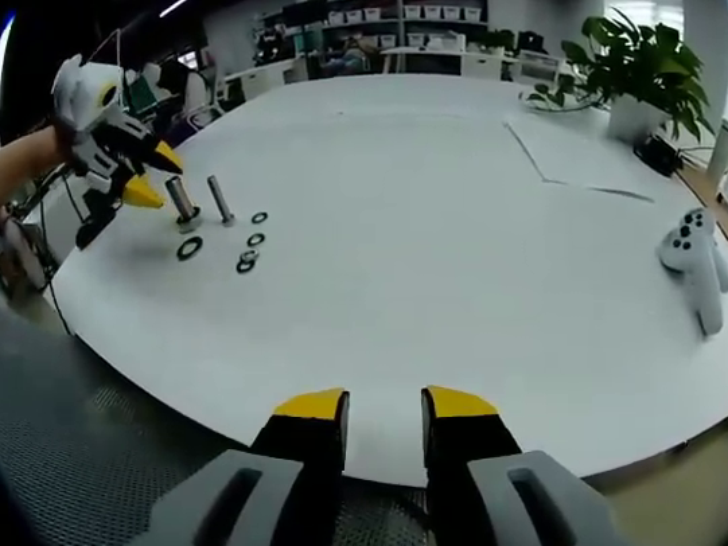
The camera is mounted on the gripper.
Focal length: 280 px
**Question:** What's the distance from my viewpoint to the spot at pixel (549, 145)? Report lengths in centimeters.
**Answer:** about 36 cm

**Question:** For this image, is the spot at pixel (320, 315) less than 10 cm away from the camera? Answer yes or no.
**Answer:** no

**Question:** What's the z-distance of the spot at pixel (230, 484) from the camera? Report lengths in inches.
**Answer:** about 2 in

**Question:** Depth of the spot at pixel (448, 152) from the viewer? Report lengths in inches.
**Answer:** about 14 in

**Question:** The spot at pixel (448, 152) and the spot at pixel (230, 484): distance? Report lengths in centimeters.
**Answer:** about 40 cm

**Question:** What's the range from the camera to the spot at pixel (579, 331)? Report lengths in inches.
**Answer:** about 6 in

